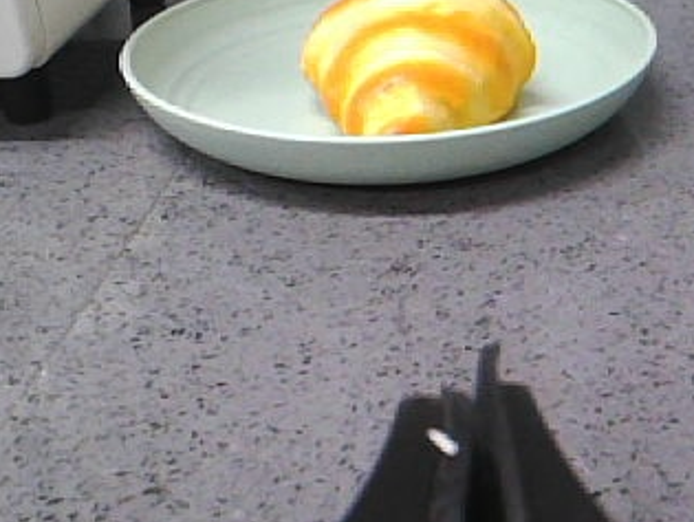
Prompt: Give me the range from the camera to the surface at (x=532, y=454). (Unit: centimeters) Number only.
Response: 9.7

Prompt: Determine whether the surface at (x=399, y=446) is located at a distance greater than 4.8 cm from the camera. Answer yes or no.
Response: yes

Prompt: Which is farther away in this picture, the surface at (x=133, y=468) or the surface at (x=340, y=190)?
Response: surface at (x=340, y=190)

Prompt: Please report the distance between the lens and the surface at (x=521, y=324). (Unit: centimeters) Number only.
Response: 28.1

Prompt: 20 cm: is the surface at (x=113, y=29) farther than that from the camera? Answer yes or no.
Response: yes

